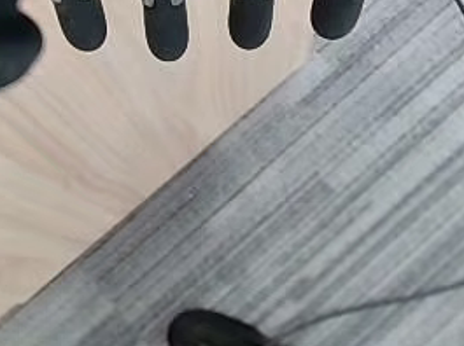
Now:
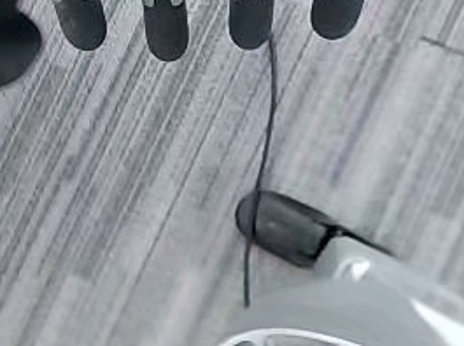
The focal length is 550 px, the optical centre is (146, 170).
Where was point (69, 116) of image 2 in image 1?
[322, 237]
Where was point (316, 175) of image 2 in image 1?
out of view
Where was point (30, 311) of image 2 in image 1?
out of view
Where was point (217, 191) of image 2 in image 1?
out of view
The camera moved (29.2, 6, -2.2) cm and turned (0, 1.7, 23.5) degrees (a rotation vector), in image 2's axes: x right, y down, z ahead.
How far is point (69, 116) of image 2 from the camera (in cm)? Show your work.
In image 1: (322, 237)
Lens distortion: small
Corrected for the turn = (322, 237) rotated by (0, -1.7, -23.5) degrees = (317, 165)
Parallax in x = 317 − 69 = 248 px
Pixels from centre = 317 − 146 = 171 px
Depth = (focal length × move right − pixels from centre × move ahead) ÷ parallax = (550 × 29.2 − 171 × (-2.2)) ÷ 248 = (16060 − (-376.2)) ÷ 248 = 16436.2 ÷ 248 = 66.3 cm
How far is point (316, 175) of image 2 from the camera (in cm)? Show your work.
In image 1: out of view, so can't triangulate
Depth ≈ 61.4 cm
